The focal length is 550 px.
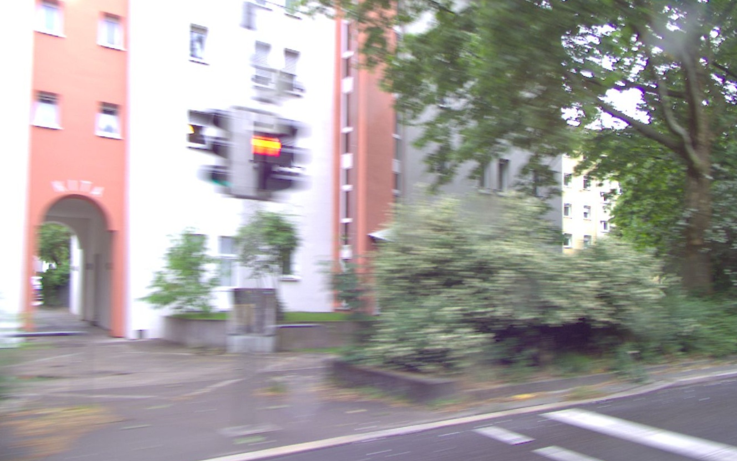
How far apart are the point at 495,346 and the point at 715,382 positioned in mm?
3395

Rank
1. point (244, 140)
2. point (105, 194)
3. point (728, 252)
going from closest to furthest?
point (244, 140) → point (728, 252) → point (105, 194)

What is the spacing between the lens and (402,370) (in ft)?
22.4

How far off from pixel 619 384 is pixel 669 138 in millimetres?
7614

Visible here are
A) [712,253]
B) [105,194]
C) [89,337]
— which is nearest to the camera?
[712,253]

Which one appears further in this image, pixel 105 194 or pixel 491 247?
pixel 105 194

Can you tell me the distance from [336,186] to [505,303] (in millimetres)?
13300

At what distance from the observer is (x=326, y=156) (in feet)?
66.0

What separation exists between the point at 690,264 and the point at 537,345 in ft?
21.5

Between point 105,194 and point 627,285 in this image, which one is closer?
point 627,285

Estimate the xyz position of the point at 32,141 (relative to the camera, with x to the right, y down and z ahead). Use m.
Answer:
(-9.68, -2.50, 15.04)

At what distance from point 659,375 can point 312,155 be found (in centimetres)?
1387

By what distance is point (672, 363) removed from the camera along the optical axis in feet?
29.9

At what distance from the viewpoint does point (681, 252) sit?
1268 centimetres

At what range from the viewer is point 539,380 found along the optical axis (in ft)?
23.9

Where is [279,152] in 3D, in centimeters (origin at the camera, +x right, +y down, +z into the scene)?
(-90, -74, 545)

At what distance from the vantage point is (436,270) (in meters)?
7.64

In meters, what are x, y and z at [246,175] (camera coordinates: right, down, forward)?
(-1.15, -0.50, 5.06)

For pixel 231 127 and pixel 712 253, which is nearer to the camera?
pixel 231 127

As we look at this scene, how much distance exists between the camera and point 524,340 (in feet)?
25.5

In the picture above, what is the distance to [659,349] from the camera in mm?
9394

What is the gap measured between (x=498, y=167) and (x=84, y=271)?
18.3 meters

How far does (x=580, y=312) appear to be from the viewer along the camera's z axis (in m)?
8.59
